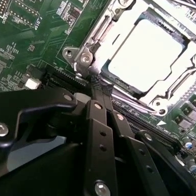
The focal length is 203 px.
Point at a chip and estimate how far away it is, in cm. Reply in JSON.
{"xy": [145, 53], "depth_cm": 14.2}
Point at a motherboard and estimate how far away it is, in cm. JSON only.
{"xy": [31, 30], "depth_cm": 14.4}
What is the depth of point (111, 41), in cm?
14.0
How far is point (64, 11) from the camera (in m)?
0.137
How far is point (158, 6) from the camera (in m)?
0.132
